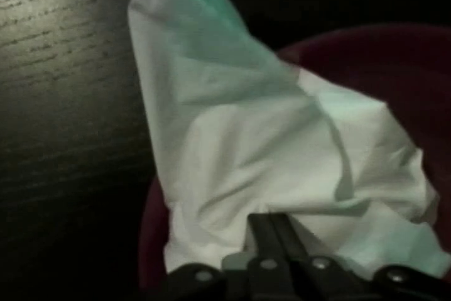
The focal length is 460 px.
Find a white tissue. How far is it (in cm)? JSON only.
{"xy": [274, 141], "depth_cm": 16.3}
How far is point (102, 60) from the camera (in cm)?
19.7
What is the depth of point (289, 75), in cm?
16.8
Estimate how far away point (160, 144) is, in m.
0.168
